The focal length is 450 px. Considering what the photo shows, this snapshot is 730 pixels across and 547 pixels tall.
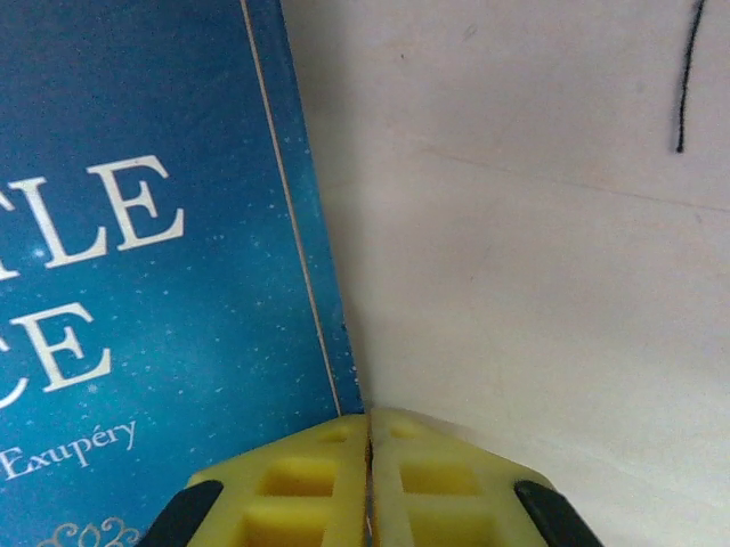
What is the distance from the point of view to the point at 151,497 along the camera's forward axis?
7.7 centimetres

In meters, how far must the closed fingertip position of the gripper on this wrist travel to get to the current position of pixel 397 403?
0.009

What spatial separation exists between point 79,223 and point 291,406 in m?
0.045

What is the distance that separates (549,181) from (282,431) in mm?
64

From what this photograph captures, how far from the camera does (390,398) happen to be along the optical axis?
94 millimetres

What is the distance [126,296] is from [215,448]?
0.102 feet

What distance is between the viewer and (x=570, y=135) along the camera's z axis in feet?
0.230

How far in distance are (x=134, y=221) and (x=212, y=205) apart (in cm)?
1.1

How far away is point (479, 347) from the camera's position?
85mm

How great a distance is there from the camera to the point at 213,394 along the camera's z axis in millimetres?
75

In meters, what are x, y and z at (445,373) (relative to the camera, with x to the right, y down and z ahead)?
(0.016, 0.020, 0.089)

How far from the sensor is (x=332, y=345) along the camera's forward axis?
8.2cm

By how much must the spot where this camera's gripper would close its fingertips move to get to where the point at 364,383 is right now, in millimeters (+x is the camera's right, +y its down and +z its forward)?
(-1, -10, 1)

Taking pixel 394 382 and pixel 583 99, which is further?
pixel 394 382

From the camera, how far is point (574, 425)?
8.5cm

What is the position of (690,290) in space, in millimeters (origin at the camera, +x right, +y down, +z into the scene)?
(53, 3, 72)

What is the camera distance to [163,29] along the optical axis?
57mm

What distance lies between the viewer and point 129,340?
0.068m

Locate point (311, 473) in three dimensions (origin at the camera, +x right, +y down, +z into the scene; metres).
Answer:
(-0.008, 0.032, 0.072)

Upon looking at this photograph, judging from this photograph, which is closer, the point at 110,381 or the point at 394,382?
the point at 110,381

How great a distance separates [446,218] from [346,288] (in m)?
0.024

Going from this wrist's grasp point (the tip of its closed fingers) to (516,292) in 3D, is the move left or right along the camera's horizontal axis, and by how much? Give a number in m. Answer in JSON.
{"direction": "right", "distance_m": 0.026}

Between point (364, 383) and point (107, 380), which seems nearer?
point (107, 380)
